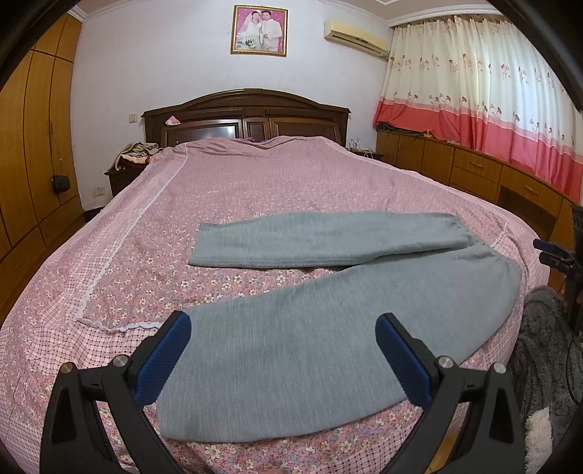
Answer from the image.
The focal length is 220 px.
Prompt: How far back from the lens is the dark wooden headboard at pixel (x=247, y=113), in meters? Answer in JSON.
Response: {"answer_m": 1.810}

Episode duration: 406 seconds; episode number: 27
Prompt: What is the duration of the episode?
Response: 406 seconds

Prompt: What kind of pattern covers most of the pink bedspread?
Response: A small floral print

Prompt: Give me the range from the camera to the grey pants at pixel (x=291, y=350). Give it in meters. Answer in JSON.
Response: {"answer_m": 0.192}

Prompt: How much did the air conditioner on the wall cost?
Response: I can't tell its price from the photo.

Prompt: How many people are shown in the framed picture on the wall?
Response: There are two people in the framed picture.

